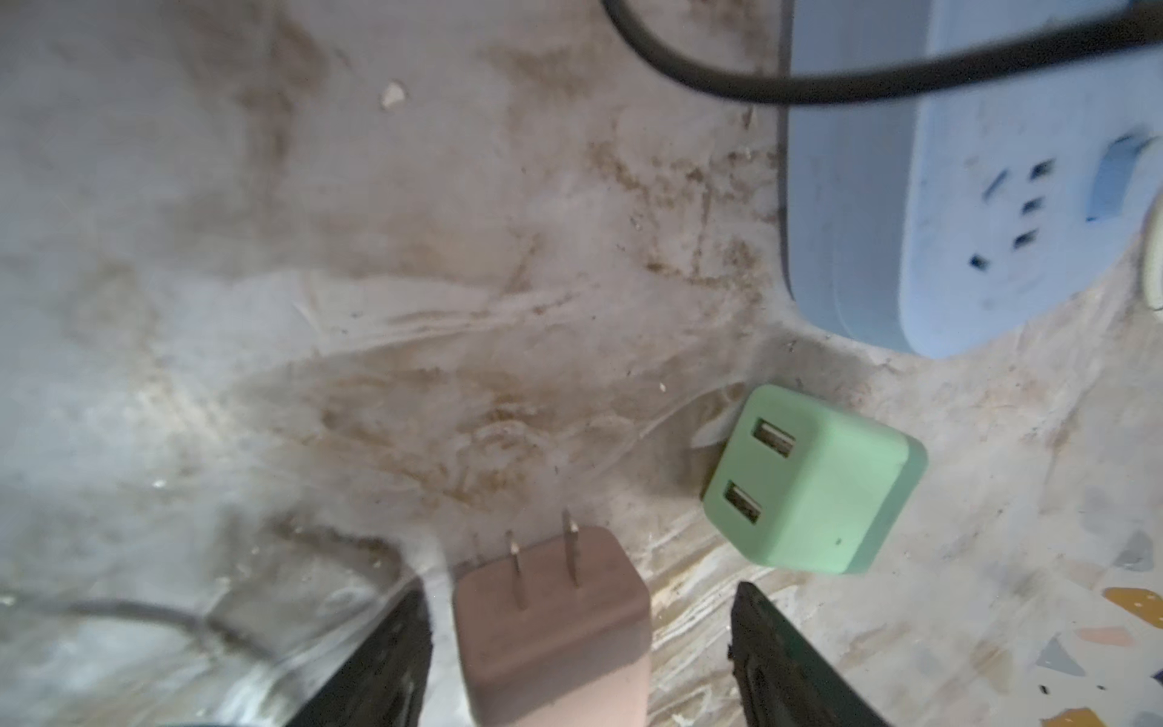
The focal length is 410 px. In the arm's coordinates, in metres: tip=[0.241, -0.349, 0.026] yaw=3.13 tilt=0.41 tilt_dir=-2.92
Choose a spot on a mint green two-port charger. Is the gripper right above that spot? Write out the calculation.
Mint green two-port charger: pixel (813, 486)
Spot straight below the gripper: (574, 609)
Gap right in the image ≈ 0.055 m
Gap up in the image ≈ 0.025 m
Image right, in the arm's axes = (cos(yaw), sin(yaw)) = (cos(3.13), sin(3.13)) = (-1.000, 0.012)
Image up, in the arm's axes = (-sin(yaw), cos(yaw)) = (-0.012, -1.000)
Move = gap right × image right + gap up × image up = 0.055 × (-1.000, 0.012) + 0.025 × (-0.012, -1.000) = (-0.055, -0.024) m
New position = tip + move = (0.241, -0.349) + (-0.055, -0.024) = (0.186, -0.373) m
Length of the move = √((-0.055)² + (-0.024)²) = 0.060 m
Lined up (within 0.02 m)? 0.060 ≥ 0.02, so no
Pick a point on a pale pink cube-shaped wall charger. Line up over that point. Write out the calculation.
Pale pink cube-shaped wall charger: pixel (549, 636)
Spot straight below the gripper: (574, 609)
Gap right in the image ≈ -0.011 m
Gap up in the image ≈ 0.011 m (measured in the arm's xy plane; from this camera angle, the point appears below the landing spot)
Image right, in the arm's axes = (cos(yaw), sin(yaw)) = (cos(3.13), sin(3.13)) = (-1.000, 0.012)
Image up, in the arm's axes = (-sin(yaw), cos(yaw)) = (-0.012, -1.000)
Move = gap right × image right + gap up × image up = -0.011 × (-1.000, 0.012) + 0.011 × (-0.012, -1.000) = (0.011, -0.011) m
New position = tip + move = (0.241, -0.349) + (0.011, -0.011) = (0.252, -0.360) m
Length of the move = √(0.011² + (-0.011)²) = 0.016 m
Lined up before moving (within 0.02 m)? 0.016 < 0.02, so yes
